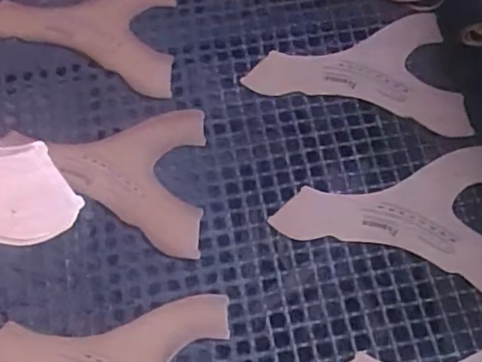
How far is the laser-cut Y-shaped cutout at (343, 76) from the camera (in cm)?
66.6
